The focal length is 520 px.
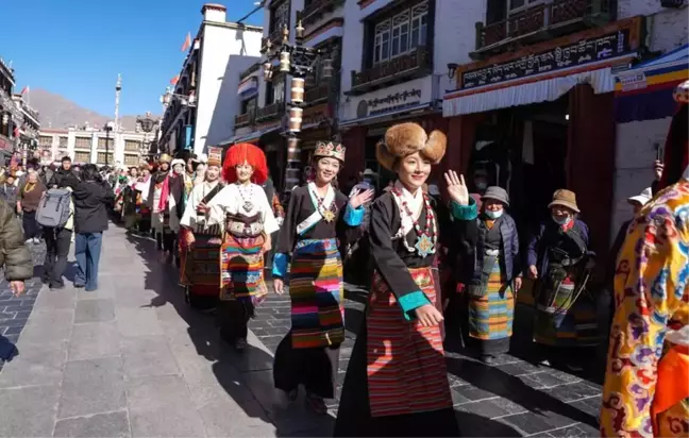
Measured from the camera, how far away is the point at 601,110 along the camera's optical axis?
7156 mm

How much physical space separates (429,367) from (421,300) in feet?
1.74

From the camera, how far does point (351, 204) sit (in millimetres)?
3086

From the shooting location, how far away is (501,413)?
3.76m

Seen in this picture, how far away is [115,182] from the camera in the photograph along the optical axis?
23781mm

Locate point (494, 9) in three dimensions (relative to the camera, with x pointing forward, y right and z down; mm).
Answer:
(9844, 2853, -3983)

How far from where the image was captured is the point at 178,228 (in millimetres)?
7656

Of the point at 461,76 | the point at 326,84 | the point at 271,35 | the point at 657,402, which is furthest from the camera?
the point at 271,35

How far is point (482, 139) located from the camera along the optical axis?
9844mm

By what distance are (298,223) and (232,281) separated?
4.23 ft

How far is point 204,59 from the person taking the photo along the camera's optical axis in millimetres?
29109

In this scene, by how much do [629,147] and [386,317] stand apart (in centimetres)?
577

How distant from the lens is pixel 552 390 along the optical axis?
14.0 ft

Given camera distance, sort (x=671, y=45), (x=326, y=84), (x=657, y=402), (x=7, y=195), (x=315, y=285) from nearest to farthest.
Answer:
(x=657, y=402) < (x=315, y=285) < (x=671, y=45) < (x=7, y=195) < (x=326, y=84)

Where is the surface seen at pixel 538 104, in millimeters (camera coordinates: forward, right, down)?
(8836, 3303, -1946)

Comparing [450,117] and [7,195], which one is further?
[7,195]

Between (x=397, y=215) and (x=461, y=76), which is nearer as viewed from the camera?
(x=397, y=215)

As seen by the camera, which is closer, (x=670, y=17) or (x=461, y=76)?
(x=670, y=17)

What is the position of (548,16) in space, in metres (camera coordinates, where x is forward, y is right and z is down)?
(8.14, 3.19, -3.18)

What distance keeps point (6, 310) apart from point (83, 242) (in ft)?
5.23

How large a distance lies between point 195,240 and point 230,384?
2.39 meters

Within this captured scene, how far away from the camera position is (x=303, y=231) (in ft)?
12.3

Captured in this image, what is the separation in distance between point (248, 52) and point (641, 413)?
3086cm
